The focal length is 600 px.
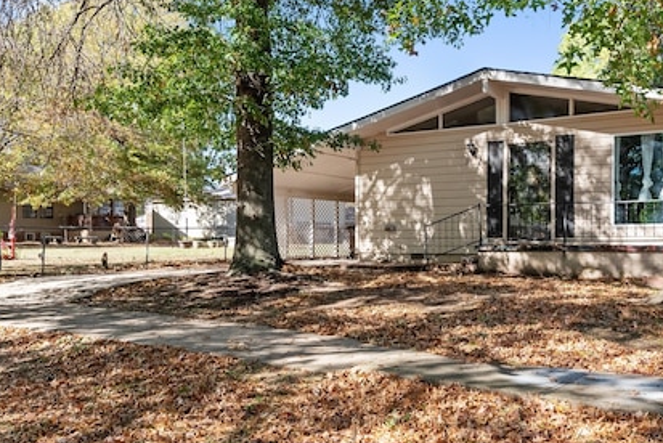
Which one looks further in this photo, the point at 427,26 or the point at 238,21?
the point at 238,21

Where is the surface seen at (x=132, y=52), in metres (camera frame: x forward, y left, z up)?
(10.24, 3.20, 2.74)

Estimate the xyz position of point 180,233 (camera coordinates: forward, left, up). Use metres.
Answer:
(40.40, 9.72, -0.82)

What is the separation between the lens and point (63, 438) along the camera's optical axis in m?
4.22

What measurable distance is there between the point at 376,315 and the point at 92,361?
10.8 feet

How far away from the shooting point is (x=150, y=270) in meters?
15.5

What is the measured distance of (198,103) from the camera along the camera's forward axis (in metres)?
8.61

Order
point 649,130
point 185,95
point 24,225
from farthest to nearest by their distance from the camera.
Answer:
1. point 24,225
2. point 649,130
3. point 185,95

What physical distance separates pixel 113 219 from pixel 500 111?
3379 centimetres

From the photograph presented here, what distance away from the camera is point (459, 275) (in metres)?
11.9

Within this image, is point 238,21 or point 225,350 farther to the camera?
point 238,21

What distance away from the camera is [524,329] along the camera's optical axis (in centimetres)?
635

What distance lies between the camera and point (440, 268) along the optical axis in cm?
1298

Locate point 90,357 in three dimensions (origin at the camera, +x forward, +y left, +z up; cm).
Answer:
(632, 242, -138)

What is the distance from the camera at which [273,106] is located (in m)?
10.4

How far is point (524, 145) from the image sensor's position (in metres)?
12.9

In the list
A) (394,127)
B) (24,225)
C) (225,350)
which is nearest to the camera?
(225,350)

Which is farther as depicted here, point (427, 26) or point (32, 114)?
point (32, 114)

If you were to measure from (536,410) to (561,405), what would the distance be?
0.60 feet

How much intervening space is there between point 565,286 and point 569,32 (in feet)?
22.5

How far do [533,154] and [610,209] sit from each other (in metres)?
2.00

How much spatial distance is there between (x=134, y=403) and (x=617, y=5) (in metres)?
4.32

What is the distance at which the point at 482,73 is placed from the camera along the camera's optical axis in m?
12.8
